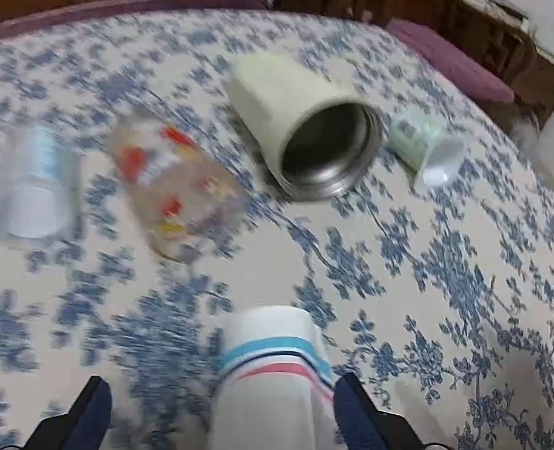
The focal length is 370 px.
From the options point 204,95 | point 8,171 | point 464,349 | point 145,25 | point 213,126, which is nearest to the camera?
point 8,171

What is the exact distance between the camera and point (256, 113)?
282mm

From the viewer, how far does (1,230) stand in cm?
22.2

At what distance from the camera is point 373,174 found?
1.120 feet

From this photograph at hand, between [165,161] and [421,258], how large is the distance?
0.205m

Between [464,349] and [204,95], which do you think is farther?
[204,95]

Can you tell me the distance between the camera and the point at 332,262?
26.2 centimetres

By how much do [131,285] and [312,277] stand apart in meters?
0.119

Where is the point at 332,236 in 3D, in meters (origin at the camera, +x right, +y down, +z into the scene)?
(0.042, 0.008, 0.276)

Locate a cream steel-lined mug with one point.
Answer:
(303, 133)

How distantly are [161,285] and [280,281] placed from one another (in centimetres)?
7.7

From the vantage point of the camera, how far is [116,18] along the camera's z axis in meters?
0.532

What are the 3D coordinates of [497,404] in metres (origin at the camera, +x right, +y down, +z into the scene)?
(0.165, 0.119, 0.213)

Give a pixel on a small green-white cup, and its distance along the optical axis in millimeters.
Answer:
[425,145], 322 millimeters

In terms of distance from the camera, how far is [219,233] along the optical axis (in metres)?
0.257

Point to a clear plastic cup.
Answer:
(36, 187)

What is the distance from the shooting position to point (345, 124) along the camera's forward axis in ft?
0.981

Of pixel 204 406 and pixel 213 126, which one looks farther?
pixel 213 126

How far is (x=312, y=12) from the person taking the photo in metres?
0.850

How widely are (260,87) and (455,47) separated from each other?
53.05 inches
